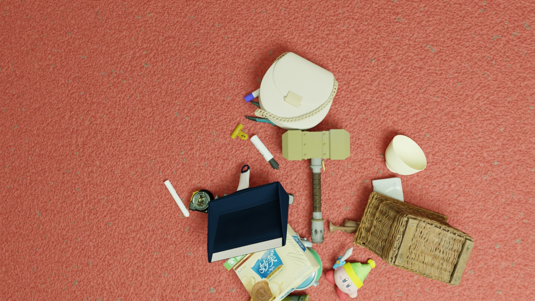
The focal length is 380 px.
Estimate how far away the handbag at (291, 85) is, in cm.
113.2
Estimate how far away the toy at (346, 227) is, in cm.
112.2
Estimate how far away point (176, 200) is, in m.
1.202
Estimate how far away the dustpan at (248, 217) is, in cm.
108.4
